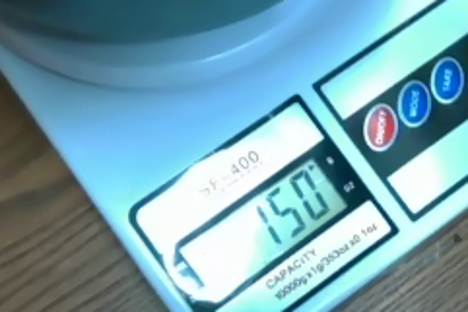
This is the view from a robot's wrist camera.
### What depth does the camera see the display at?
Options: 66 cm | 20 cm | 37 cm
20 cm

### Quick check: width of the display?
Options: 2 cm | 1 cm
2 cm

